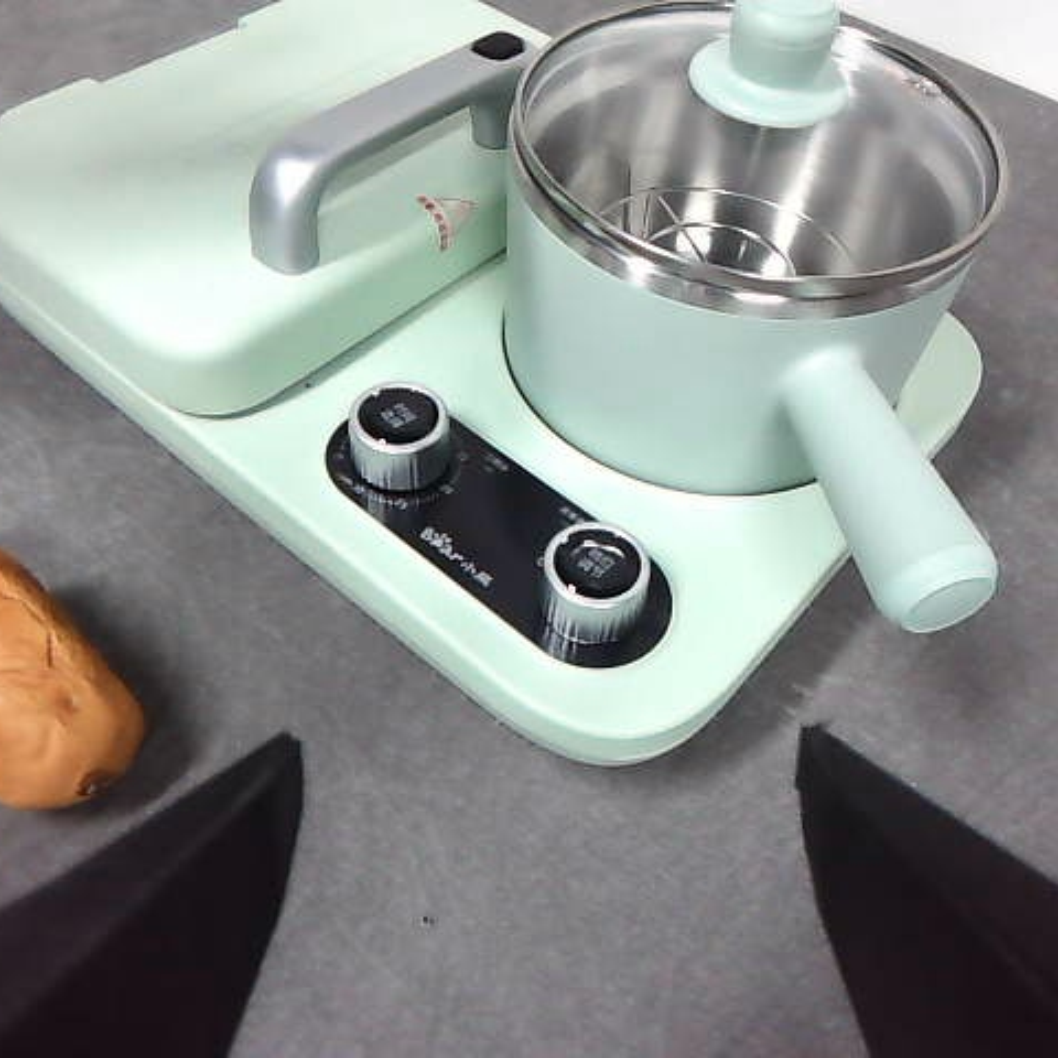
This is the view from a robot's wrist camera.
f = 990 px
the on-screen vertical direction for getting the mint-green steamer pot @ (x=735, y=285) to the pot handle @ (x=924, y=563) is down
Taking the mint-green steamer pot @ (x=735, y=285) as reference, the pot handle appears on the right side in the photo.
